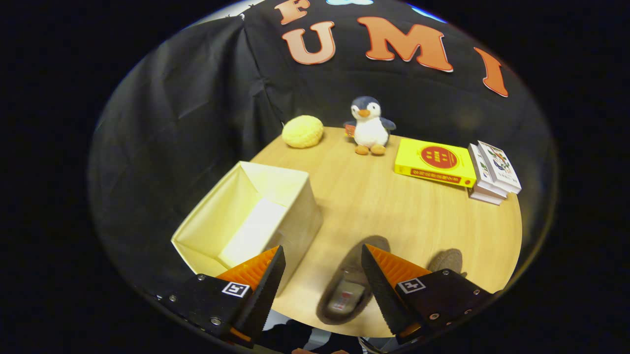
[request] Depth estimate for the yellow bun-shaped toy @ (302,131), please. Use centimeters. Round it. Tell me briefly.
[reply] The yellow bun-shaped toy @ (302,131) sits 57 centimeters from the camera.
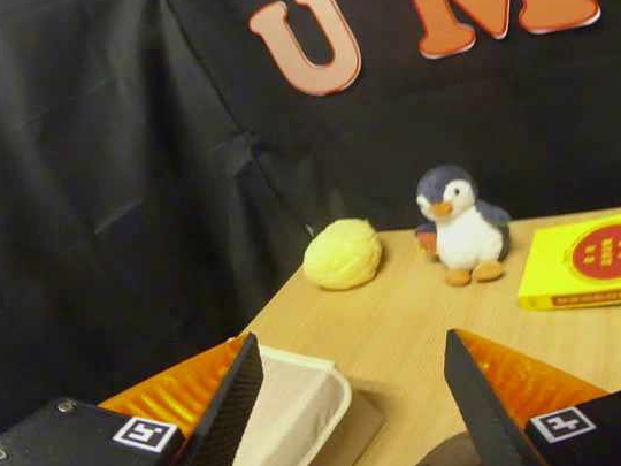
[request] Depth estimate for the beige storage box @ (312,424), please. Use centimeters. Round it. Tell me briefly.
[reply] The beige storage box @ (312,424) sits 31 centimeters from the camera.
